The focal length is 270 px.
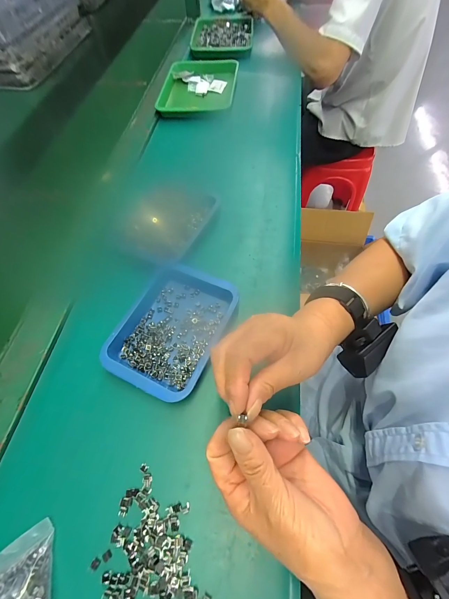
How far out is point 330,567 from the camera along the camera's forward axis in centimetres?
16.3

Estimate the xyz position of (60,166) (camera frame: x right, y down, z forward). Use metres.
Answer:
(-0.481, -0.391, 0.781)

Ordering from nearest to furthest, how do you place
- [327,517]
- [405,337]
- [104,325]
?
[327,517], [405,337], [104,325]

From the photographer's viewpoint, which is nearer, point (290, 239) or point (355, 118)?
point (290, 239)

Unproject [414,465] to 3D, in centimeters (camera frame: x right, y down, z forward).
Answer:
(13.8, 12.1, 19.3)

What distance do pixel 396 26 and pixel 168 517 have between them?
3.554 ft

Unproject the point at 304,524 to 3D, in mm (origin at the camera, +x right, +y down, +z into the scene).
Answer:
(50, 141, 167)

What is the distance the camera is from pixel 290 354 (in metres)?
0.207

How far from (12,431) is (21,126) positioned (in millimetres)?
789

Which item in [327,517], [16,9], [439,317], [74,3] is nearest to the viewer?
[327,517]

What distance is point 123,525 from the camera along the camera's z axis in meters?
0.241

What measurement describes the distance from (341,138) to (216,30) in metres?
0.498

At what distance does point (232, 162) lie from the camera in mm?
510

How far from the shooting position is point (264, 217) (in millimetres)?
430

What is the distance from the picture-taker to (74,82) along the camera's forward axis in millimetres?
686

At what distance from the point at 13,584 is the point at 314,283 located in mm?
1161

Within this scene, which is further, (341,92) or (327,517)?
(341,92)

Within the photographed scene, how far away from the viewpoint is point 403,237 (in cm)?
29.3

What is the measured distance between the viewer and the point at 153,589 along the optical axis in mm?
220

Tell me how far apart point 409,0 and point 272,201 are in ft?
2.228

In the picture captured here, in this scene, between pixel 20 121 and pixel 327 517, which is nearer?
pixel 327 517

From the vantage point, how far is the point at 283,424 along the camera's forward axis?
19.8 centimetres

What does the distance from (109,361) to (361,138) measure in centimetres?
102.0
